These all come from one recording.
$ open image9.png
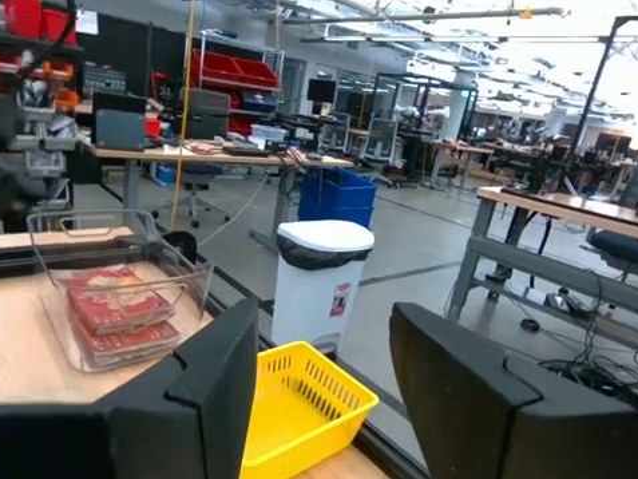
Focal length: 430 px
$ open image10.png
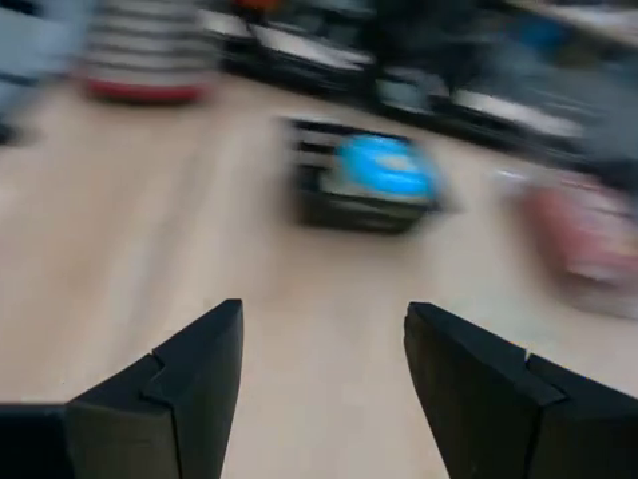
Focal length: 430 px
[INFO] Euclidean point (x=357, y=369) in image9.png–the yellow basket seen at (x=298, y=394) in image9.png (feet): 5.6
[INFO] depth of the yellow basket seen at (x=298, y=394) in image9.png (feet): 1.5
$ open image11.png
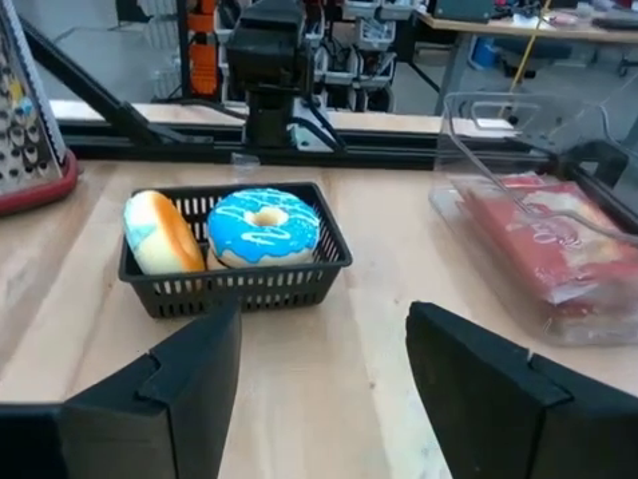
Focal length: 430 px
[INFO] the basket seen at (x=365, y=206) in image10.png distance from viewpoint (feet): 1.3
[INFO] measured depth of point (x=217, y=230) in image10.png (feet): 1.2
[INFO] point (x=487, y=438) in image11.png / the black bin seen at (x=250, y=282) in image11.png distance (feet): 0.7
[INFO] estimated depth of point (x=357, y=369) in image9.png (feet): 6.9
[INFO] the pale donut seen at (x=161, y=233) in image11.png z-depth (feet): 0.9
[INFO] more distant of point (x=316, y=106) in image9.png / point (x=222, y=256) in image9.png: point (x=316, y=106) in image9.png
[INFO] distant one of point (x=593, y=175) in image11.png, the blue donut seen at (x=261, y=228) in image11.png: point (x=593, y=175) in image11.png
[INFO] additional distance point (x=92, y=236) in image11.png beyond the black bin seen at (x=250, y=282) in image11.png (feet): 0.3
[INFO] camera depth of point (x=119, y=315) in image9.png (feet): 1.5
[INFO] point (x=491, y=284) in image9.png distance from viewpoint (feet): 9.7
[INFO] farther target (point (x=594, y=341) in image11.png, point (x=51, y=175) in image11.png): point (x=51, y=175) in image11.png
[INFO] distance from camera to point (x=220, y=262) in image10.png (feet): 1.1
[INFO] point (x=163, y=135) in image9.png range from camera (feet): 8.8
